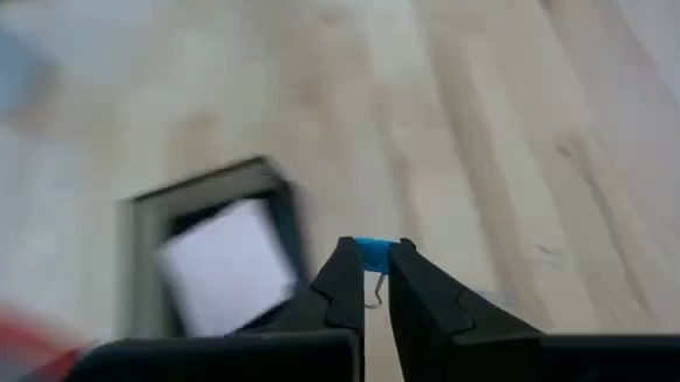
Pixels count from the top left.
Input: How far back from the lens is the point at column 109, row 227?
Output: 305 millimetres
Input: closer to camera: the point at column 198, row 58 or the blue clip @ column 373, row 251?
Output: The blue clip @ column 373, row 251
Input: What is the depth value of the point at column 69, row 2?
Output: 438 millimetres
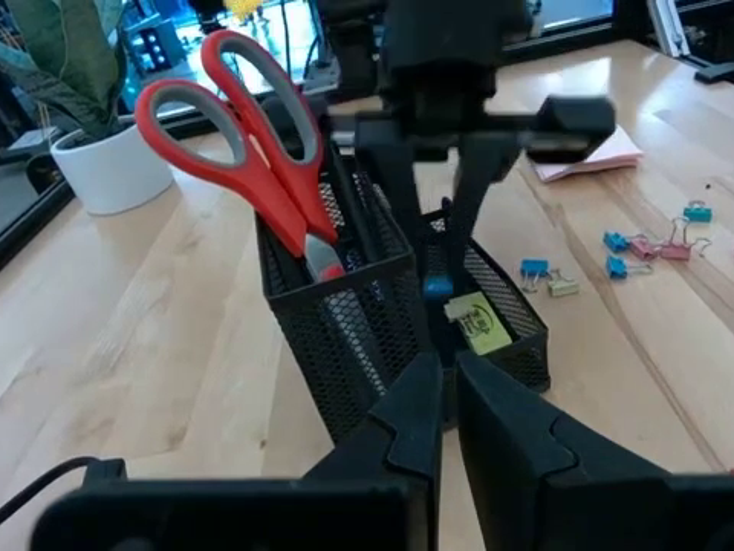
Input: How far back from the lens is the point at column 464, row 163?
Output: 248 millimetres
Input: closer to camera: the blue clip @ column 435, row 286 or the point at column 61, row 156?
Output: The blue clip @ column 435, row 286
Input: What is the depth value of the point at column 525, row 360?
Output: 224 millimetres
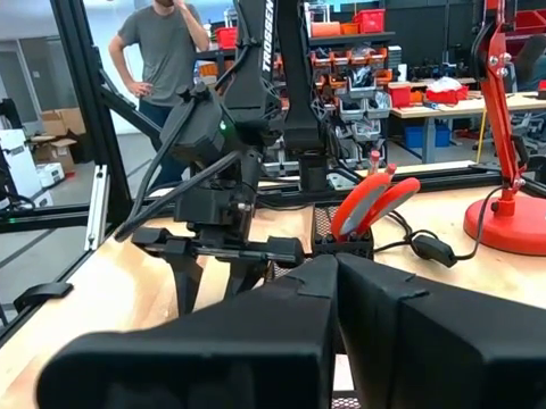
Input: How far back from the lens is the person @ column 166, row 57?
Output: 2223 millimetres
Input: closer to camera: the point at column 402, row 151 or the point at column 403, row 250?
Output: The point at column 403, row 250
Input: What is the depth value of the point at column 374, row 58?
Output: 2004 millimetres
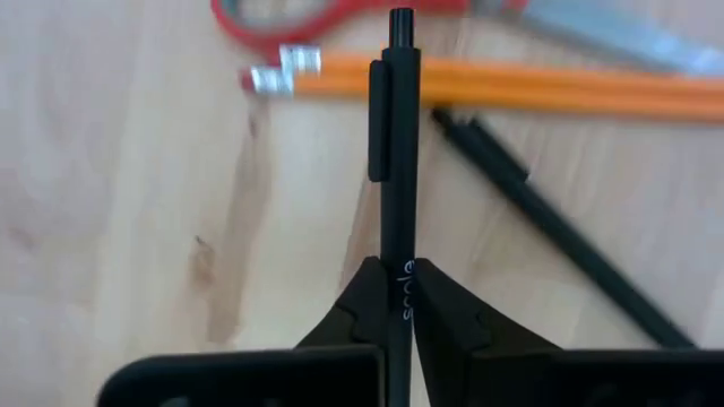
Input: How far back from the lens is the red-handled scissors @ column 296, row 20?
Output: 131 millimetres
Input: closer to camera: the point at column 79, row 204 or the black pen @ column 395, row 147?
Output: The black pen @ column 395, row 147
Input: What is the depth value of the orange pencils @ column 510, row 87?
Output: 132 millimetres
